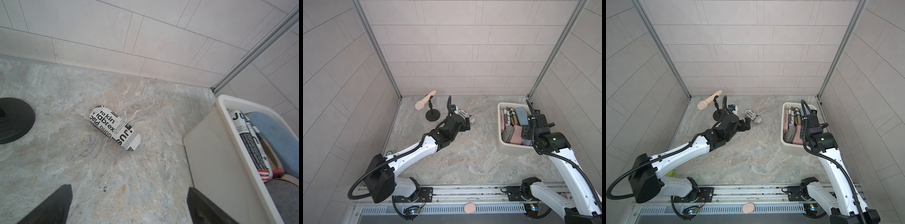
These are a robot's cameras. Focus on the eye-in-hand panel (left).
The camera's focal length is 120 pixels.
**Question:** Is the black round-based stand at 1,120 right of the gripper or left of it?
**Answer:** left

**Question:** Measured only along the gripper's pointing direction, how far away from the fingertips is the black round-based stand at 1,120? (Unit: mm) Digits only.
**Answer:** 183

